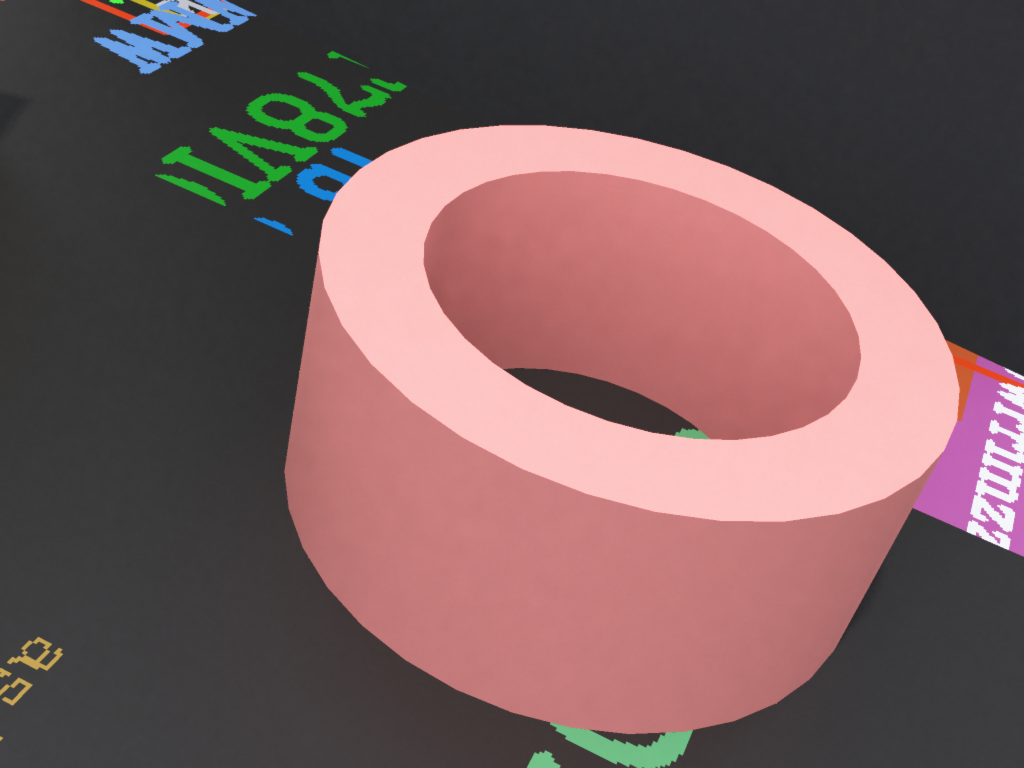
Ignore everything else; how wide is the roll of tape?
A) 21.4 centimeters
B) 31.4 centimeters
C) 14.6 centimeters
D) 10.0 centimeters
D) 10.0 centimeters
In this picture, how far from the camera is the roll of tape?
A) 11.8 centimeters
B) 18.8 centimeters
B) 18.8 centimeters
